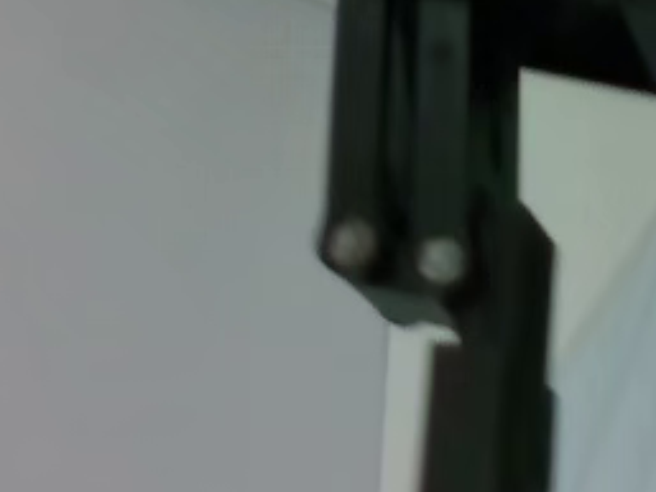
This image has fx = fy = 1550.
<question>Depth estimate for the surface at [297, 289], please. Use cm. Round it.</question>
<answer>67cm</answer>
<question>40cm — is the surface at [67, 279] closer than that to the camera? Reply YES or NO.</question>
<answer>NO</answer>
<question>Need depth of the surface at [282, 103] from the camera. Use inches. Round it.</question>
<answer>29in</answer>
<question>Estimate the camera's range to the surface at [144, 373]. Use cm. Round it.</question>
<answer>61cm</answer>
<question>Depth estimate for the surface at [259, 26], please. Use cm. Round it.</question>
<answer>77cm</answer>
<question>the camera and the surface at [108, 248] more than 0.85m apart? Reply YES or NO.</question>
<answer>NO</answer>
